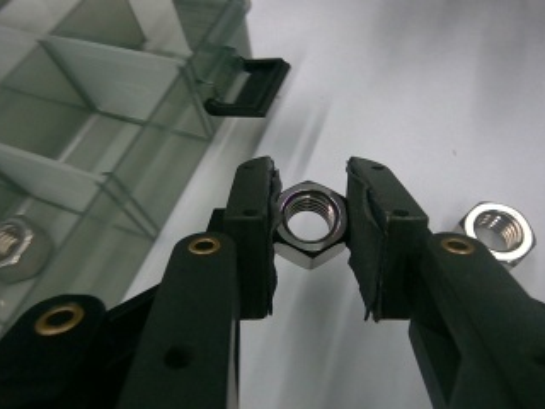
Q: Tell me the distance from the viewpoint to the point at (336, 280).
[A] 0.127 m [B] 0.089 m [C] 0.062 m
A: [A]
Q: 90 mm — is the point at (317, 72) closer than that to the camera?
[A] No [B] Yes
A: [A]
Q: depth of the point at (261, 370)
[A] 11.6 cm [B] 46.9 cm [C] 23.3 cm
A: [A]
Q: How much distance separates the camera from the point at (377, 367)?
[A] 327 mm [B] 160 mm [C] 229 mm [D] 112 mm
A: [D]
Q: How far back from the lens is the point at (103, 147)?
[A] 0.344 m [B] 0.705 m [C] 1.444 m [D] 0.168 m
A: [D]
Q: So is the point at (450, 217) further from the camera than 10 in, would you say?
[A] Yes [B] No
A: [B]
